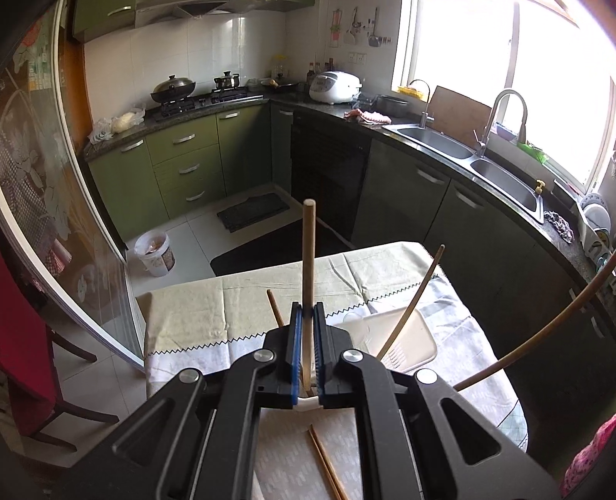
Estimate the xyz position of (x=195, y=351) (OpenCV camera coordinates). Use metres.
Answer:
(-0.175, 0.158, 0.325)

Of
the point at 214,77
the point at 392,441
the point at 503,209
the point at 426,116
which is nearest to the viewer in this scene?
the point at 392,441

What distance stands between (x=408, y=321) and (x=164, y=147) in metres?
1.524

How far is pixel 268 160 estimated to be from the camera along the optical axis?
1.738 m

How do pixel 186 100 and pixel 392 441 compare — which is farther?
pixel 186 100

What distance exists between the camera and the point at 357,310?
39.4 cm

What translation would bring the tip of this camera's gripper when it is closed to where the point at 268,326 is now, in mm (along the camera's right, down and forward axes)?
(-60, 86, 237)

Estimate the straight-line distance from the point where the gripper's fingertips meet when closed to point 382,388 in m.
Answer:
0.072

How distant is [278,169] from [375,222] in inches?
36.60

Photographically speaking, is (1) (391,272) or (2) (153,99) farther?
(2) (153,99)

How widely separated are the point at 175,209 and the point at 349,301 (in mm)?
1528

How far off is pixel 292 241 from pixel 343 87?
1030 millimetres

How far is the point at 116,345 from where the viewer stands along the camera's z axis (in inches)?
24.40

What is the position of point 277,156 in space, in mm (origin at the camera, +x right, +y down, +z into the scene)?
(-214, -710, 1651)

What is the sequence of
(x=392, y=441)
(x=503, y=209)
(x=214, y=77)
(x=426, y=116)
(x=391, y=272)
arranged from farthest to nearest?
(x=214, y=77) > (x=426, y=116) > (x=503, y=209) > (x=391, y=272) > (x=392, y=441)

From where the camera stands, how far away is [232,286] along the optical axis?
41.7cm

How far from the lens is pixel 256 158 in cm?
165.9

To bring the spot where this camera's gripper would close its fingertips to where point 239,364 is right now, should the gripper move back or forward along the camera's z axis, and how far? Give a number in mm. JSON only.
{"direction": "back", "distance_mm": 56}

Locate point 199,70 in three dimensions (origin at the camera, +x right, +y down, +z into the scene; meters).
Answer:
(-0.845, -1.437, 1.324)

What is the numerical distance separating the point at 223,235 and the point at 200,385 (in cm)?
158.5

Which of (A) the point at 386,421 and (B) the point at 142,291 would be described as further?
(B) the point at 142,291

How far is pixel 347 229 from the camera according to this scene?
4.566ft

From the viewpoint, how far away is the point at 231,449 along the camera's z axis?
41mm

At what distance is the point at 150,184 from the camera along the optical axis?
4.078 ft

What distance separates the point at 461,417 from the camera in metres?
0.047

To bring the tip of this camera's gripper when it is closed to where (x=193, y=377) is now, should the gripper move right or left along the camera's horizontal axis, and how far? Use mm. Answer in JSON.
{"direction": "left", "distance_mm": 38}

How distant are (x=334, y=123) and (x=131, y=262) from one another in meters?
1.545
